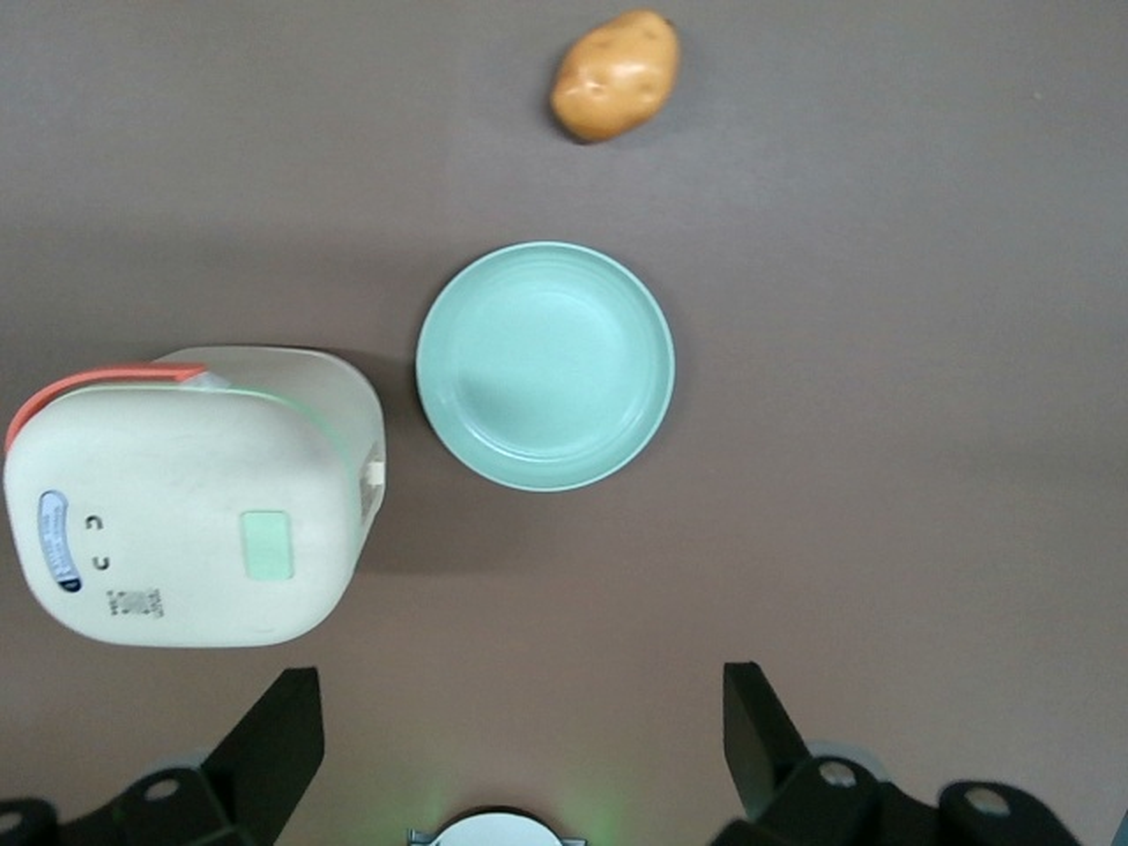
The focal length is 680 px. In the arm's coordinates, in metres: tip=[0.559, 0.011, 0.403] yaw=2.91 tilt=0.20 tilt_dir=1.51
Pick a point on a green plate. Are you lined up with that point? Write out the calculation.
Green plate: pixel (547, 348)
Spot straight below the gripper: (542, 330)
Offset right in the picture ~ 0.002 m
Offset up in the picture ~ -0.015 m
Picture right, in the arm's axes = (cos(yaw), sin(yaw)) = (cos(2.91), sin(2.91)) = (-0.973, 0.230)
Picture up, in the arm's axes = (-sin(yaw), cos(yaw)) = (-0.230, -0.973)
Move = offset right * picture right + offset up * picture up = 0.002 * (-0.973, 0.230) + (-0.015) * (-0.230, -0.973) = (0.002, 0.015) m
Target = tip + move = (0.559, 0.011) + (0.002, 0.015) = (0.561, 0.026) m
Distance to move = sqrt(0.002**2 + 0.015**2) = 0.015 m
Lined up (within 0.02 m)? 0.015 < 0.02, so yes
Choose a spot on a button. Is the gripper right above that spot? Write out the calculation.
Button: pixel (268, 559)
Spot straight below the gripper: (542, 330)
Offset right in the picture ~ -0.160 m
Offset up in the picture ~ -0.095 m
Picture right, in the arm's axes = (cos(yaw), sin(yaw)) = (cos(2.91), sin(2.91)) = (-0.973, 0.230)
Picture up, in the arm's axes = (-sin(yaw), cos(yaw)) = (-0.230, -0.973)
Move = offset right * picture right + offset up * picture up = -0.160 * (-0.973, 0.230) + (-0.095) * (-0.230, -0.973) = (0.178, 0.056) m
Target = tip + move = (0.559, 0.011) + (0.178, 0.056) = (0.737, 0.067) m
Distance to move = sqrt(0.178**2 + 0.056**2) = 0.187 m
Lined up (within 0.02 m)? 0.187 >= 0.02, so no
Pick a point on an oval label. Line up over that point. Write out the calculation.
Oval label: pixel (53, 503)
Spot straight below the gripper: (542, 330)
Offset right in the picture ~ -0.271 m
Offset up in the picture ~ -0.054 m
Picture right, in the arm's axes = (cos(yaw), sin(yaw)) = (cos(2.91), sin(2.91)) = (-0.973, 0.230)
Picture up, in the arm's axes = (-sin(yaw), cos(yaw)) = (-0.230, -0.973)
Move = offset right * picture right + offset up * picture up = -0.271 * (-0.973, 0.230) + (-0.054) * (-0.230, -0.973) = (0.276, -0.010) m
Target = tip + move = (0.559, 0.011) + (0.276, -0.010) = (0.835, 0.001) m
Distance to move = sqrt(0.276**2 + (-0.010)**2) = 0.276 m
Lined up before moving (within 0.02 m)? 0.276 >= 0.02, so no
